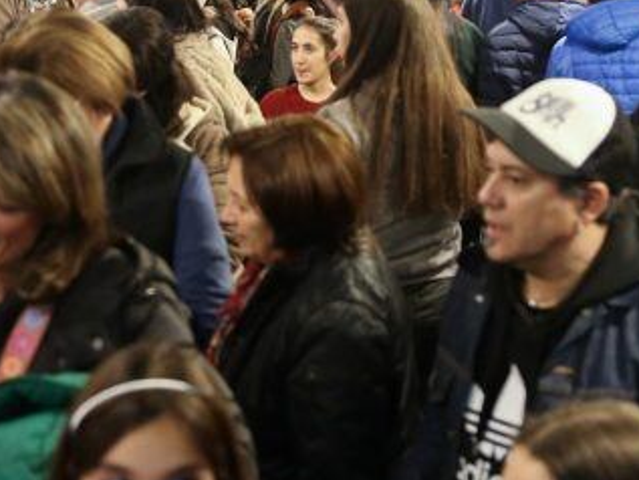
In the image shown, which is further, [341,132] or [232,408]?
[341,132]

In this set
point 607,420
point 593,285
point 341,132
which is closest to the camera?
point 607,420

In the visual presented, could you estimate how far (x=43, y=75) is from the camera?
10.8 ft

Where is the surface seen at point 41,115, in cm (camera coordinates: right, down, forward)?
(-41, -18, 260)

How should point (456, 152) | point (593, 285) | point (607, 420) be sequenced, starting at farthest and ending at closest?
point (456, 152) > point (593, 285) > point (607, 420)

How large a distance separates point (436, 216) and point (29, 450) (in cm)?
193

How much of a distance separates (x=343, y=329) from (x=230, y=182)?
36cm

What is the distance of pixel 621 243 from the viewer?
2755mm

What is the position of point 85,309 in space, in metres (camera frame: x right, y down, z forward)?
(-0.34, 0.10, 2.58)

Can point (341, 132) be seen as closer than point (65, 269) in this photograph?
No

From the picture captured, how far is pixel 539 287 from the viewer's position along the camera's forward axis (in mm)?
2837

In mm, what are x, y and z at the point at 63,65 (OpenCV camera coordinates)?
(-483, -329, 3312)

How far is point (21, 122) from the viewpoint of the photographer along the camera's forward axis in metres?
2.58

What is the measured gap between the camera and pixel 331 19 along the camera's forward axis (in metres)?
6.38

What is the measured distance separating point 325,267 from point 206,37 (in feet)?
8.66

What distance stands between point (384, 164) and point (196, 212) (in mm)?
752

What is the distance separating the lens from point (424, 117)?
421cm

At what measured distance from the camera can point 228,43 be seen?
24.6 ft

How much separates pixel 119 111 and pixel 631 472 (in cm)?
165

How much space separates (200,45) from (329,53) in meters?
0.63

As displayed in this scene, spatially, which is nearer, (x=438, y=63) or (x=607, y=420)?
(x=607, y=420)

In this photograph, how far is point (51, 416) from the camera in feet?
7.76

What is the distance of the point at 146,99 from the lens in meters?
4.25
